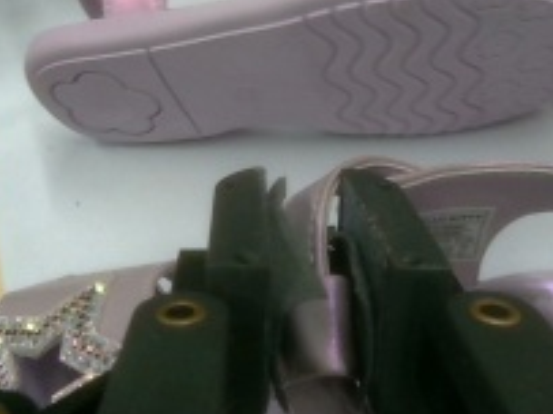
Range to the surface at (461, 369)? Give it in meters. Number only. 0.068
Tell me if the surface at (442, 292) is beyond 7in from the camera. no
